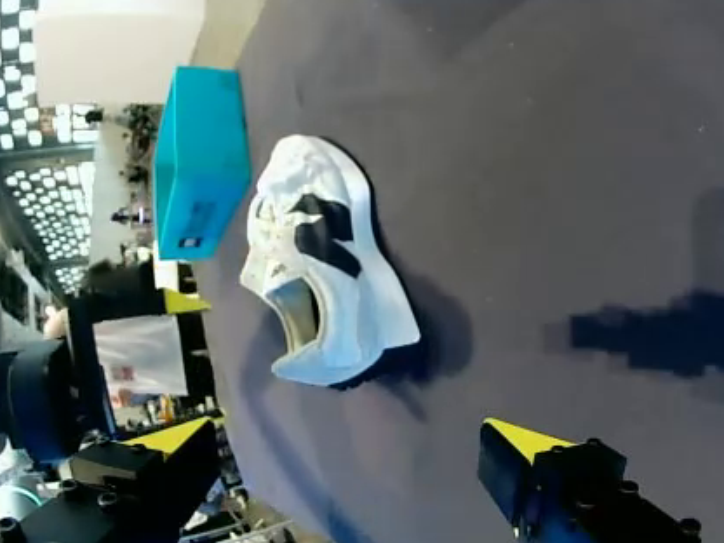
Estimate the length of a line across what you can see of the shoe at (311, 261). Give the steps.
True size ≈ 13.4 cm
Edge pixels: (243, 285), (375, 239)
Size in the image = √((375 - 243)² + (285 - 239)²) = 140 px
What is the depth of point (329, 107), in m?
0.398
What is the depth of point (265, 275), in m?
0.325
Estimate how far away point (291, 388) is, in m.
0.560
